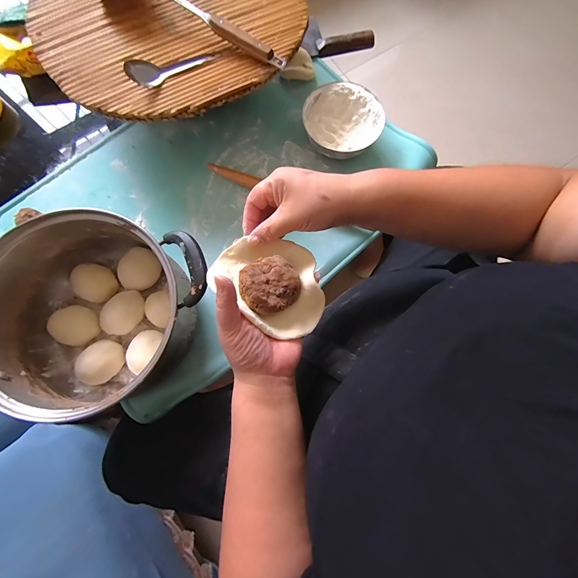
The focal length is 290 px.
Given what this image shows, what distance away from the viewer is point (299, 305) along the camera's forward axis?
0.29 meters

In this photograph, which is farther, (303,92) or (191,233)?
(303,92)

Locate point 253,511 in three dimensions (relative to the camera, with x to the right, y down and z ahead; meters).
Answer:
(-0.029, 0.184, 0.240)

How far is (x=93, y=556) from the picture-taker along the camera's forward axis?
1.589 feet

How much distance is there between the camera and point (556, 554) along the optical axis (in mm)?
119

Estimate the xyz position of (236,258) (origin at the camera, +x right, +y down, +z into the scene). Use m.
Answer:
(-0.054, -0.031, 0.298)

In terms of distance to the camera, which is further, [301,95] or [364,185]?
[301,95]

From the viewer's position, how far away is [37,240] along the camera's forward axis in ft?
1.28

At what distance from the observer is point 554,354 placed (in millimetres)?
161

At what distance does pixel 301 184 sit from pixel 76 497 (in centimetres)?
66.1

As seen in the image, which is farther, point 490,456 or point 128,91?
point 128,91

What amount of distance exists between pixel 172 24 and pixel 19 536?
0.85 metres

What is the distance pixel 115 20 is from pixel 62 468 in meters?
0.78

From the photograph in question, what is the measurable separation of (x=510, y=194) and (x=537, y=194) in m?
0.02

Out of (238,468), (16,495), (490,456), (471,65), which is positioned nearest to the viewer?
(490,456)

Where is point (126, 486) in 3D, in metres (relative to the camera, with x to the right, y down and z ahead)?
(-0.242, 0.294, 0.433)

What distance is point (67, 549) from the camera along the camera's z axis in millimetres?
475

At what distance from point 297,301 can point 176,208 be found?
0.37 meters

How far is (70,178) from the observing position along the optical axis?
1.785 ft

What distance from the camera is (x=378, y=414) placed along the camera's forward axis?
18.9 centimetres

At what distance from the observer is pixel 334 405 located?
223 millimetres

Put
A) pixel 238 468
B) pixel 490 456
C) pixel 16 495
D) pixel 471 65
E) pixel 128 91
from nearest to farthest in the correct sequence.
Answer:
pixel 490 456 → pixel 238 468 → pixel 128 91 → pixel 16 495 → pixel 471 65

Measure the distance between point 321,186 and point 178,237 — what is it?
20.3cm
